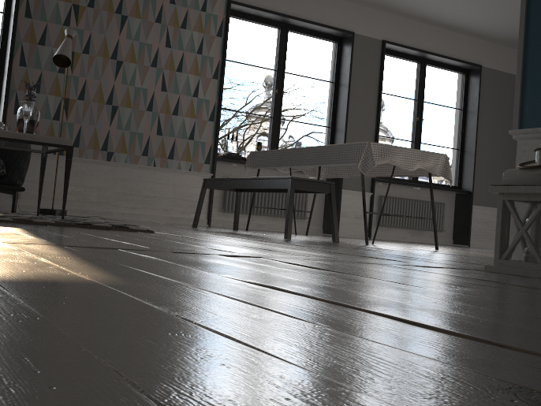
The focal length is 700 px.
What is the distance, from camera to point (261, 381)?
52 cm

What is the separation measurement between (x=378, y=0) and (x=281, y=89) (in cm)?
167

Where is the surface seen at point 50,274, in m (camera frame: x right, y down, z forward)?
(-0.36, 0.12, 1.13)

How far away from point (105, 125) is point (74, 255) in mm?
5914

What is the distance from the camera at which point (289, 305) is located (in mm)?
1008

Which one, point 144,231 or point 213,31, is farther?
point 213,31

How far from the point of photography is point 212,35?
7.90 meters

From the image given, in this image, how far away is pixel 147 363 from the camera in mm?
546

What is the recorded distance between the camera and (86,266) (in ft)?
4.44

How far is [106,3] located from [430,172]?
12.8 feet

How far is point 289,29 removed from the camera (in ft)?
28.4

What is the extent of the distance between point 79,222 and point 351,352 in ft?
10.7

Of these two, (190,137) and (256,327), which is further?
(190,137)

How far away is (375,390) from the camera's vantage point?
1.73 ft

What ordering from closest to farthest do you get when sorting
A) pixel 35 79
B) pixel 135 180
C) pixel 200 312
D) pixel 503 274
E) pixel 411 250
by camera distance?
pixel 200 312
pixel 503 274
pixel 411 250
pixel 35 79
pixel 135 180

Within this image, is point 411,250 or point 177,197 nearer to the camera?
point 411,250

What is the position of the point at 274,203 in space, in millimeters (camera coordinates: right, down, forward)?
(53, 8, 8625)

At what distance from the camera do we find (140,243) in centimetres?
247

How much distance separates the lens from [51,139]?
4141mm

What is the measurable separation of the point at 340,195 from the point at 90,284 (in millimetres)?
7850

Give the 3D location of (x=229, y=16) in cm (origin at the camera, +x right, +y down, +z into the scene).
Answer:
(-48, -215, 797)

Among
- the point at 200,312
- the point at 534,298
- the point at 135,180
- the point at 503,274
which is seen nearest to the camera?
the point at 200,312

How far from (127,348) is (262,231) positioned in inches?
275
